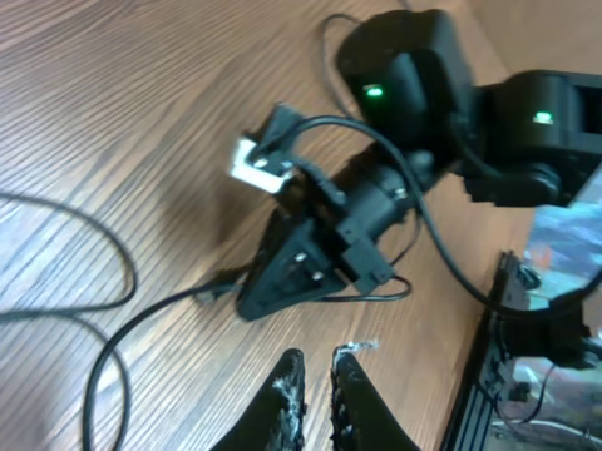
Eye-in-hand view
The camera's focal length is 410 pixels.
1. How far does the camera sit from point (449, 167)?
approximately 288 millimetres
2. Estimate depth: point (339, 237).
approximately 261 millimetres
3. camera to point (375, 409) distance pls
approximately 64 millimetres
